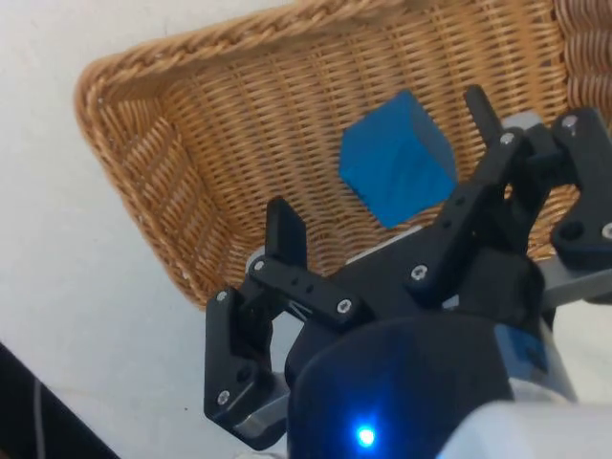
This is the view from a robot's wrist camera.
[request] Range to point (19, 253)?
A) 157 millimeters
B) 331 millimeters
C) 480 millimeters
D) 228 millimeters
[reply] C) 480 millimeters
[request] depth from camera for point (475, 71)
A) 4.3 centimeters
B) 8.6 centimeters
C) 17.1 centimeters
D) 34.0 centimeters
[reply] D) 34.0 centimeters
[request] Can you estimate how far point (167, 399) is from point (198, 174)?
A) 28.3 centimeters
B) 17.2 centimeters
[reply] A) 28.3 centimeters
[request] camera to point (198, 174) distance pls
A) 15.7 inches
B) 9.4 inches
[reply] A) 15.7 inches
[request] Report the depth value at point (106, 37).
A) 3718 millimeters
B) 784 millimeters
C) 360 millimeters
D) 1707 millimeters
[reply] C) 360 millimeters
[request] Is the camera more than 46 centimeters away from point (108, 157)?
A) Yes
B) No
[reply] B) No
